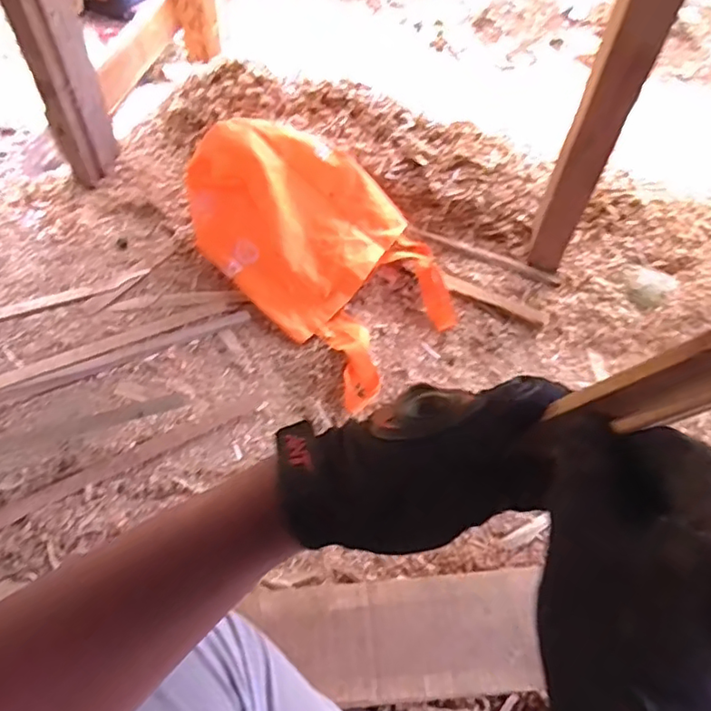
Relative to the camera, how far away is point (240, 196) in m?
0.884

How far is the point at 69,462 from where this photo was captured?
2.584 feet

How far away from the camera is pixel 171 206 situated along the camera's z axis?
1.011 meters

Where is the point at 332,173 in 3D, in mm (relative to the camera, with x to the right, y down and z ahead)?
(-37, -294, 920)

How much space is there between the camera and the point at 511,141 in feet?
3.248

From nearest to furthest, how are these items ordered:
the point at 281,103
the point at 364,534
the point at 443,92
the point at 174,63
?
1. the point at 364,534
2. the point at 281,103
3. the point at 174,63
4. the point at 443,92

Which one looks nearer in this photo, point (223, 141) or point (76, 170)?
point (223, 141)

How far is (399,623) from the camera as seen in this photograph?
0.629 m

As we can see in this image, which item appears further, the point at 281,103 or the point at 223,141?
the point at 281,103

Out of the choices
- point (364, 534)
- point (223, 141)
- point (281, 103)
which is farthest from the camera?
point (281, 103)

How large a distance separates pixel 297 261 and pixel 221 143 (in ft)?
0.681

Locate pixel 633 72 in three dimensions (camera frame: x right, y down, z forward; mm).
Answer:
(319, -326, 654)

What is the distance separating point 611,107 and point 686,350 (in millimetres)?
582

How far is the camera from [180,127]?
1.033m

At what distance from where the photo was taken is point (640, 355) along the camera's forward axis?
0.903 metres

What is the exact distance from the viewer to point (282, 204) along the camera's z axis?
0.886 m

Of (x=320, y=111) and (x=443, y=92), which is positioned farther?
(x=443, y=92)

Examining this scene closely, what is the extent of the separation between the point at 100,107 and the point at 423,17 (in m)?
1.693

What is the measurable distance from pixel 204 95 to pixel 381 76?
1.219 metres

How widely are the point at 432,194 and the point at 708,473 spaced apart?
32.79 inches

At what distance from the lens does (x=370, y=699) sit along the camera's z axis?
0.589m

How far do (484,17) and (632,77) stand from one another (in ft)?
6.370

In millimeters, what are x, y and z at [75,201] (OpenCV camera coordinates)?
(-515, -283, 1049)
